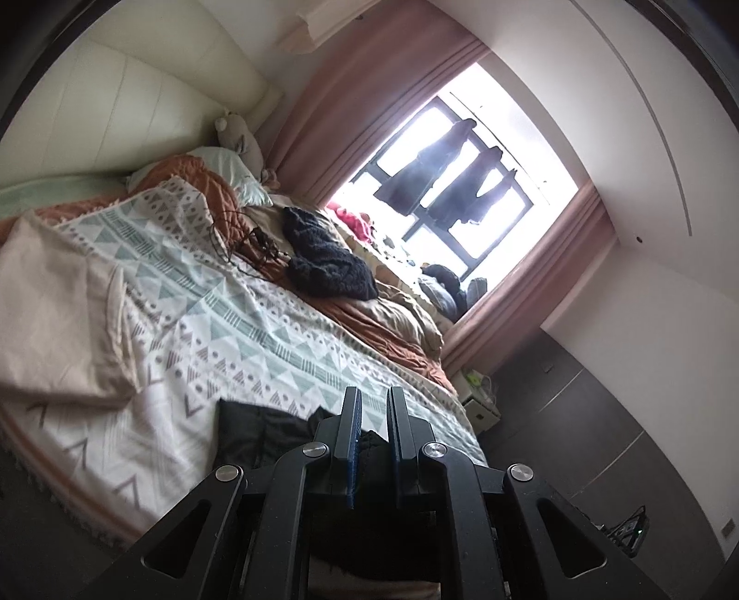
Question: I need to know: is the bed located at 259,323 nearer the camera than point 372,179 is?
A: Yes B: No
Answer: A

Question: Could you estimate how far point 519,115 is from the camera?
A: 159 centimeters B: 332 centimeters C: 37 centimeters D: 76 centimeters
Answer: A

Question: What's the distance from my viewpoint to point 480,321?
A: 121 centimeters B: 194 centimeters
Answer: B

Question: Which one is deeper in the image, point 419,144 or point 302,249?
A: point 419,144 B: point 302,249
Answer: A

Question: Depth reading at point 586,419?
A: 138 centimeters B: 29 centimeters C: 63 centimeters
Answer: A

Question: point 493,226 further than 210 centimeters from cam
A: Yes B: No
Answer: A

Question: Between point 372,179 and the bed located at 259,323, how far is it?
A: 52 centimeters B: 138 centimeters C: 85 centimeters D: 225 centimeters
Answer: D

